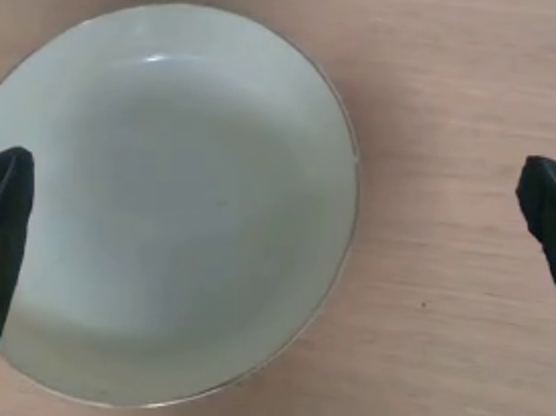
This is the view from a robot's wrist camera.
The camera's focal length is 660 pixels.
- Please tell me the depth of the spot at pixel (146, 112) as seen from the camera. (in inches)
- 11.1 inches
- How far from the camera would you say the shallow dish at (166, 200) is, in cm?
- 26.9 centimetres
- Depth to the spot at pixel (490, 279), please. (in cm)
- 25.3 centimetres
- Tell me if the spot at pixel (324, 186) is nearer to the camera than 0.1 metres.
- No
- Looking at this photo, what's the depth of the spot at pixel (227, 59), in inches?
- 10.9 inches
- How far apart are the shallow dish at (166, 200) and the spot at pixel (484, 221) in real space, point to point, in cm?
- 12.5 centimetres
